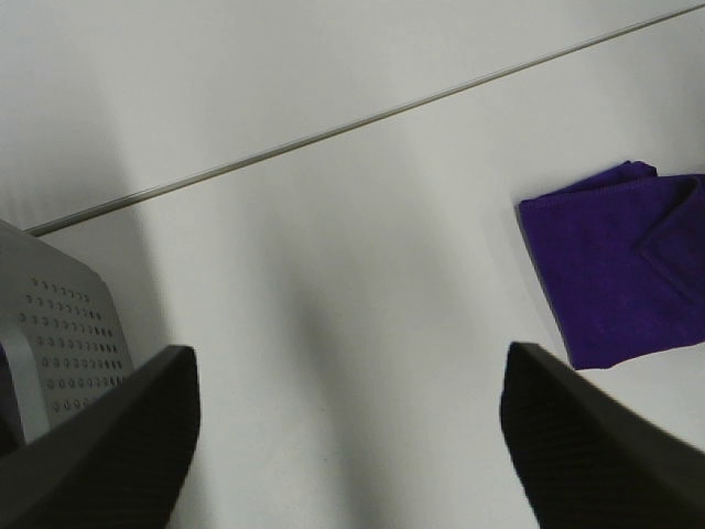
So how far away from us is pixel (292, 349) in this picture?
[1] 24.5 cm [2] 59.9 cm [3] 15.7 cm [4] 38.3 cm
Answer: [4] 38.3 cm
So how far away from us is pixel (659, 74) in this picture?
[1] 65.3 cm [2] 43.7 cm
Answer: [2] 43.7 cm
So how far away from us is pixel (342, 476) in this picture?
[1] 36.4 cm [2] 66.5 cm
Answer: [1] 36.4 cm
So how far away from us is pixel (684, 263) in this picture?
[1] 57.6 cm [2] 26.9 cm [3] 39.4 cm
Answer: [3] 39.4 cm
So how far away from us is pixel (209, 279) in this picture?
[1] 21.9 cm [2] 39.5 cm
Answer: [2] 39.5 cm
